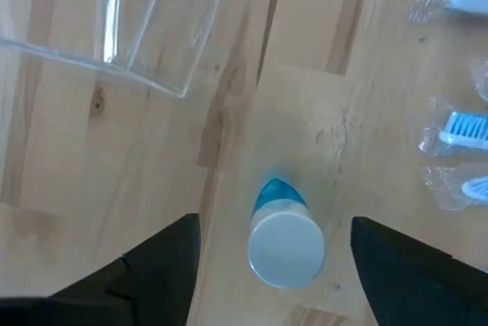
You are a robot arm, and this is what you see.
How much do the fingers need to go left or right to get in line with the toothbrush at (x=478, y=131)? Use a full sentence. The lateral shift required before the jaws line up with the toothbrush at (x=478, y=131) is 0.126m right.
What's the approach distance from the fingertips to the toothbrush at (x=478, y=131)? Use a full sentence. The toothbrush at (x=478, y=131) lies ahead of the gripper tips, along the gripper axis, by 0.094m.
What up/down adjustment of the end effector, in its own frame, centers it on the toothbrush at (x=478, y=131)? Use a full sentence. Aligning the fingers with the toothbrush at (x=478, y=131), as seen in the wrist camera, takes a vertical move of 0.010m up.
